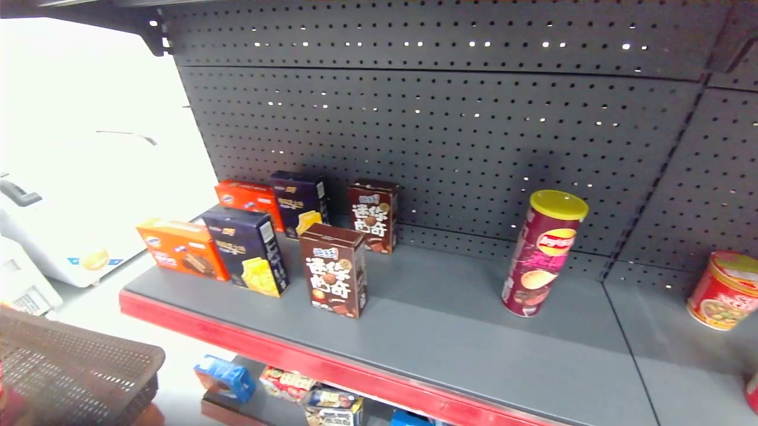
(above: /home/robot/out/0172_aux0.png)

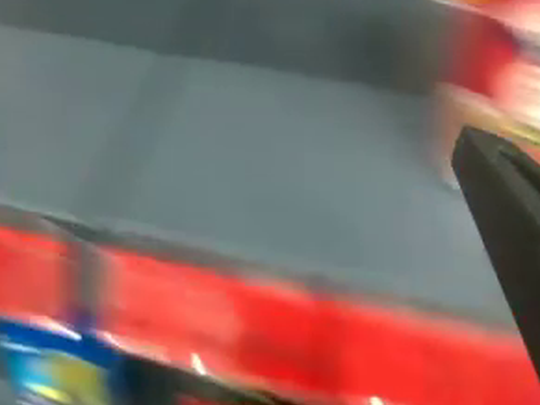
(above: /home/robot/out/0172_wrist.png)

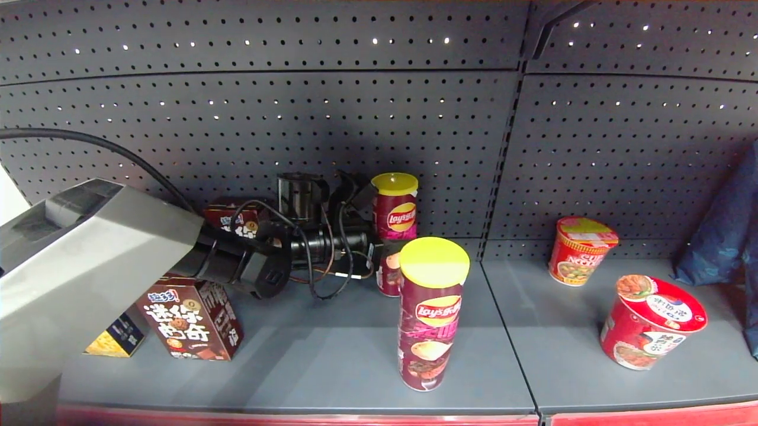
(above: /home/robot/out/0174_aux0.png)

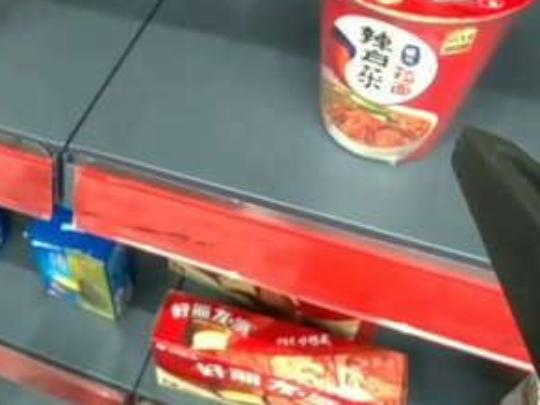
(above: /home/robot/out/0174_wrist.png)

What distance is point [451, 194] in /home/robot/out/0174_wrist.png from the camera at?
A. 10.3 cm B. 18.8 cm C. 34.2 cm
C. 34.2 cm

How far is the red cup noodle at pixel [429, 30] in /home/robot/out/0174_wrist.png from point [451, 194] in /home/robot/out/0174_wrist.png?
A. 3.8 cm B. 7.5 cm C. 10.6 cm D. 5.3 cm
C. 10.6 cm

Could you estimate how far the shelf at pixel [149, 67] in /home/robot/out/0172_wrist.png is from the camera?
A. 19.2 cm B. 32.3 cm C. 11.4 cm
B. 32.3 cm

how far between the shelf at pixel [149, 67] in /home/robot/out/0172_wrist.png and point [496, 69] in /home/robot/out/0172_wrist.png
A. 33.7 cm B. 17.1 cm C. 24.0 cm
B. 17.1 cm

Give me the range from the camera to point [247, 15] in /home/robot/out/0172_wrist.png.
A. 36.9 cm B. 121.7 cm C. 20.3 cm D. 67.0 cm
A. 36.9 cm

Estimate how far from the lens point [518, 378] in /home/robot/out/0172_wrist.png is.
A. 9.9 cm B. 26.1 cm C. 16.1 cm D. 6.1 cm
B. 26.1 cm

